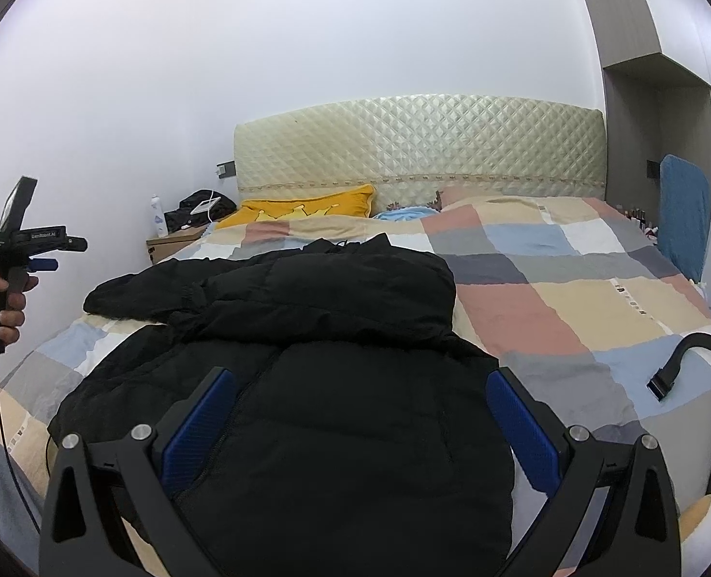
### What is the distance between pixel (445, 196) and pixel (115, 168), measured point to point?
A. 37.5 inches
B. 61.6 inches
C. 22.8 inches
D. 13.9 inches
B

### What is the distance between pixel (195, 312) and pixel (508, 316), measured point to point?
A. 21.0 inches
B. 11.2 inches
A

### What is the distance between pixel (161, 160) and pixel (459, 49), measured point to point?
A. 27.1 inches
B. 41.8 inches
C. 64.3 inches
C

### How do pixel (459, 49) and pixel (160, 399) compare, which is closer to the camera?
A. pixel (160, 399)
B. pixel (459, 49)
A

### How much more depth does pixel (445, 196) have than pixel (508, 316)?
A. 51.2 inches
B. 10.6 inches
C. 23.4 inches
C

